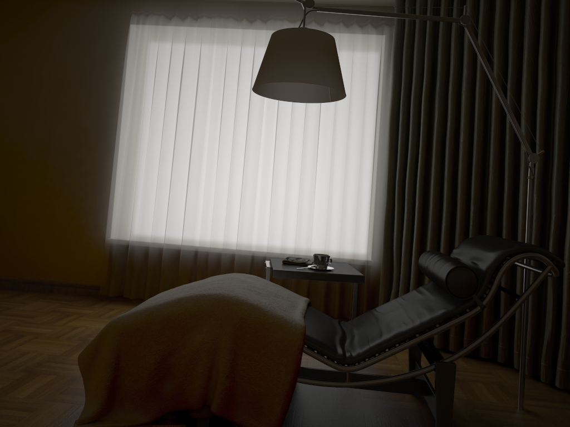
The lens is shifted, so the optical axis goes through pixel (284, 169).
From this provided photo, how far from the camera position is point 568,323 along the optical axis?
2.57 meters

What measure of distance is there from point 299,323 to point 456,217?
1704 millimetres

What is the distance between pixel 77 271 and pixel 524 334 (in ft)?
10.6

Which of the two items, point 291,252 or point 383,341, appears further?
point 291,252

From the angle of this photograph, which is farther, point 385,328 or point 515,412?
point 515,412

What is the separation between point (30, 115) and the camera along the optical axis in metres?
4.08

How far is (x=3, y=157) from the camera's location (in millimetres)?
4075

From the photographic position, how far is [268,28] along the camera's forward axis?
3861mm

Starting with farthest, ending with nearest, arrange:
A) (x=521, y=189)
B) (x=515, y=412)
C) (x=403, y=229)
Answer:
(x=403, y=229)
(x=521, y=189)
(x=515, y=412)

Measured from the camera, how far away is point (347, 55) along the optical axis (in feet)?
12.5

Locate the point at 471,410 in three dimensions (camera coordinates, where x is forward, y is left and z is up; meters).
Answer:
(2.25, -0.85, -1.10)

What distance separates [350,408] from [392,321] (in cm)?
46

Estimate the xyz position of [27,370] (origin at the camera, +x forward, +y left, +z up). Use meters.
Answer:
(2.33, 1.22, -0.96)

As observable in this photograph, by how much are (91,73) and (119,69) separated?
0.24m

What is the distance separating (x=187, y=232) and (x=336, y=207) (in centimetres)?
116

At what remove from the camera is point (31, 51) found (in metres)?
4.12

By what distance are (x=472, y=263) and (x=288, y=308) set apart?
0.79 metres

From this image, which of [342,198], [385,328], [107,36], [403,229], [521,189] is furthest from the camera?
[107,36]

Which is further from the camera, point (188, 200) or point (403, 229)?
point (188, 200)

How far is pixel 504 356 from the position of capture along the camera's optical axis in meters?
2.93

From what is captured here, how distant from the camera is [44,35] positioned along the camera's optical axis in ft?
13.5

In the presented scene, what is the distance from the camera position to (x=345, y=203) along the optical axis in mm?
3705

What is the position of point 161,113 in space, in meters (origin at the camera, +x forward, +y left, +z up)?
(3.91, 0.99, 0.44)
